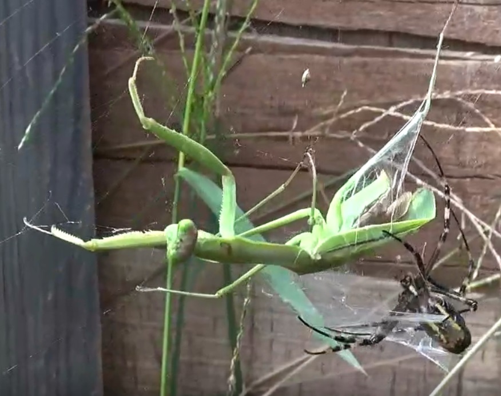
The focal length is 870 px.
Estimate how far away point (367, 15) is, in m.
0.202
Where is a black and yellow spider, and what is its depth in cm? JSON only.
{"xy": [420, 298], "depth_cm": 19.9}
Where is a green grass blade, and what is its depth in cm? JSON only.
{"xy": [270, 272], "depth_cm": 19.4}
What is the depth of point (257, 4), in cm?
20.1
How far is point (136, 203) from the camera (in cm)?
21.4
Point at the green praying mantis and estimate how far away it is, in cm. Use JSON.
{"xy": [297, 250], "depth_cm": 17.4}
